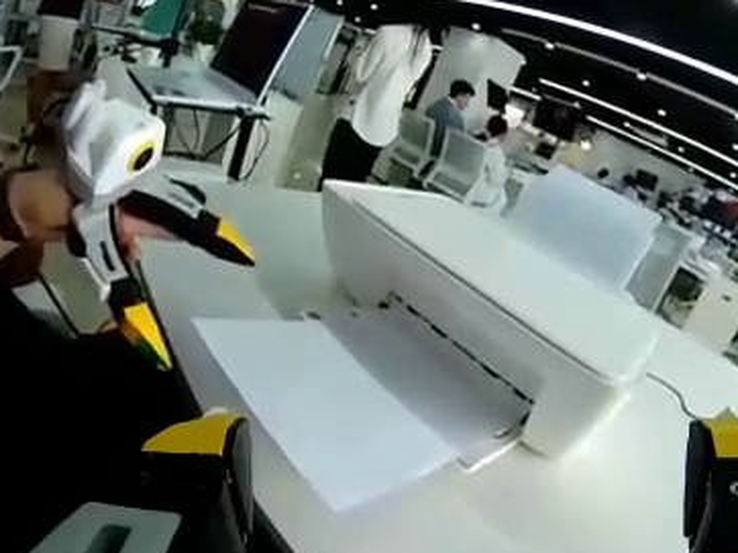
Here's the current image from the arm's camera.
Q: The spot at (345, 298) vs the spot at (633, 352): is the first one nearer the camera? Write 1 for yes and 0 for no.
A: 0
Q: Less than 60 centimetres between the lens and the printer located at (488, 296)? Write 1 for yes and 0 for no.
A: 1
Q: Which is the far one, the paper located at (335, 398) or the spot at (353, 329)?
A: The spot at (353, 329)
